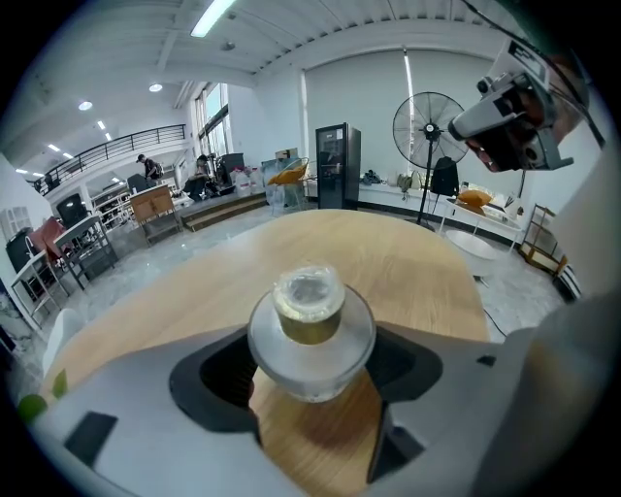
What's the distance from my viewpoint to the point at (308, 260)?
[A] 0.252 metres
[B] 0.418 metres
A
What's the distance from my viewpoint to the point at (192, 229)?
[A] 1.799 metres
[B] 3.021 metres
A
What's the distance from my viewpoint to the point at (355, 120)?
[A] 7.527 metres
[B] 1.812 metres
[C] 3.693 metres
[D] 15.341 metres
B
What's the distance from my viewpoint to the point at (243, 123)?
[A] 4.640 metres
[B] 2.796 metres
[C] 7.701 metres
B
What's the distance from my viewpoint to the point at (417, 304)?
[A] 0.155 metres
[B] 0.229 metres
A
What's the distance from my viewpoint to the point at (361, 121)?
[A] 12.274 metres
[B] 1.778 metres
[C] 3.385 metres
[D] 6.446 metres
B
